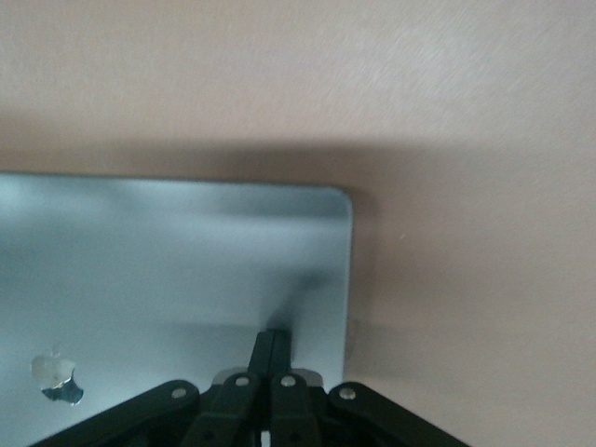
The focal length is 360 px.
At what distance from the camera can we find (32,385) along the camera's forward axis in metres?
0.200

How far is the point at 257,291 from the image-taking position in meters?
0.158

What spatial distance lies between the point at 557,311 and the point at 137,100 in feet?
0.647

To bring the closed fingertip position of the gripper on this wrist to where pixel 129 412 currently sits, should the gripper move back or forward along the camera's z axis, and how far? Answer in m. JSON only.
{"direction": "back", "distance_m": 0.063}

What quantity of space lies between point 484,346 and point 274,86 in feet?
0.466

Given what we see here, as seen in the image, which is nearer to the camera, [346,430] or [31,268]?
[346,430]

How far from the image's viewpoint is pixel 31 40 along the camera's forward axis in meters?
0.155

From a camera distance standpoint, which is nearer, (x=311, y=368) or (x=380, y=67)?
(x=380, y=67)

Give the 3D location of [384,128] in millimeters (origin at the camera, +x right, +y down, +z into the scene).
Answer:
(33, -38, 140)

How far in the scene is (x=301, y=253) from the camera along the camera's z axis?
150mm

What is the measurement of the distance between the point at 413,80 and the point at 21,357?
0.239 metres

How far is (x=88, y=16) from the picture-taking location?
14.8 cm

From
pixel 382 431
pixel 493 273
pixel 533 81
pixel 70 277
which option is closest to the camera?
pixel 382 431

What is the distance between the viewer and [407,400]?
169 millimetres

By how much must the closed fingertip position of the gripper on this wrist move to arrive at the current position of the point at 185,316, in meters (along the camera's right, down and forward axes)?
(-0.043, -0.017, 0.004)

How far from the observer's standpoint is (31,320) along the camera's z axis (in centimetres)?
18.6

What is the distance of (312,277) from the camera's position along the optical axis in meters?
0.152

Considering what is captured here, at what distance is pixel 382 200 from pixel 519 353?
0.090 meters

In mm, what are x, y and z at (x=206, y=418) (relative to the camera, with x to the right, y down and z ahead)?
(-24, 50, 92)

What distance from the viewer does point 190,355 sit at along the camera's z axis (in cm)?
17.3

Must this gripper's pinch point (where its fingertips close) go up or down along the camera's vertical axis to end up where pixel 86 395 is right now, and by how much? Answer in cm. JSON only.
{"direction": "down", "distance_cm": 3.3}

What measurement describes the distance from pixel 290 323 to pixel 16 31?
0.174 m

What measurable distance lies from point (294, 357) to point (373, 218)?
72 mm

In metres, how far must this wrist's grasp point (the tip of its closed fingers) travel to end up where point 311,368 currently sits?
0.017

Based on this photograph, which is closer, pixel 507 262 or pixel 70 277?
pixel 507 262

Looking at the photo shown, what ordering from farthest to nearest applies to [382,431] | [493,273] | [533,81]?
1. [493,273]
2. [533,81]
3. [382,431]

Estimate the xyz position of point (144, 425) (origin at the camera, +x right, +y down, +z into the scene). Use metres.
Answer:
(-0.042, 0.054, 0.096)
